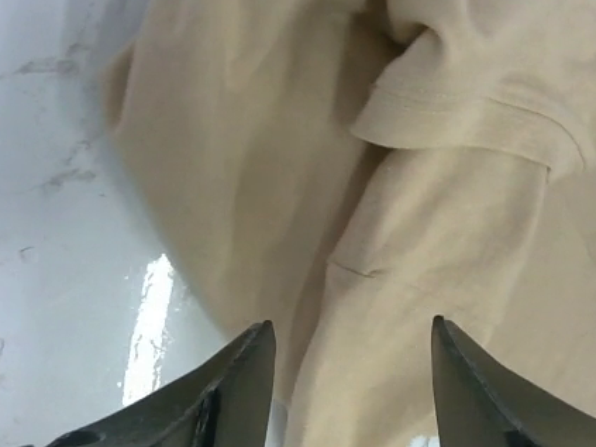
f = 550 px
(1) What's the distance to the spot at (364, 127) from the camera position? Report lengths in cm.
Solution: 19.7 cm
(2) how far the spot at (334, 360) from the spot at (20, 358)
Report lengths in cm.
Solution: 10.8 cm
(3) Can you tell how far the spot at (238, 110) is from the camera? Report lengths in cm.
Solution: 20.4 cm
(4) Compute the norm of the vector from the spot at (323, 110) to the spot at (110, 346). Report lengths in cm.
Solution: 11.9 cm
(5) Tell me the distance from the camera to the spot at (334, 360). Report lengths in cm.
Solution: 21.1 cm
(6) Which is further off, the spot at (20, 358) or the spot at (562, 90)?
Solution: the spot at (562, 90)
